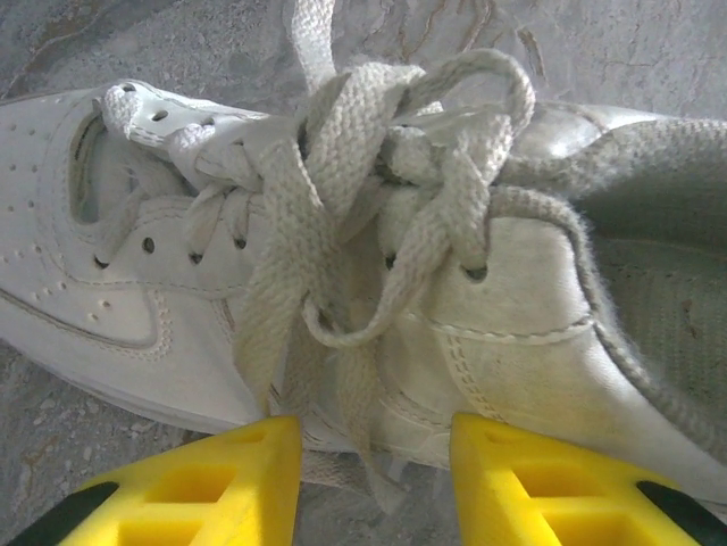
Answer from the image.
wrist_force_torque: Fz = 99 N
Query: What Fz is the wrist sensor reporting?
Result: The wrist sensor reports an Fz of 99 N.
Query: I want to know how far the white sneaker at (511, 308) is from the camera.
Result: 6.2 centimetres
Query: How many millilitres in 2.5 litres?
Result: 2500 mL
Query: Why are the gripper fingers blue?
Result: They're yellow, not blue.
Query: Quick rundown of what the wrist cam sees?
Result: A worn white sneaker lies across the frame on a grey, marbled surface, with its toe to the left and its opening to the right. Its off-white laces are tied in a loose bow, with ends hanging down the near side. Two yellow gripper fingers come in from the bottom edge.
Query: Checking: how far is point (44, 104) from my camera right now?
Result: 12.3 centimetres
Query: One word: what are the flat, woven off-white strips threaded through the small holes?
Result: Laces
Query: Distance of point (106, 212) from the lens?
Result: 10.2 centimetres
Query: Let me know the depth of point (509, 203).
Result: 5.9 centimetres
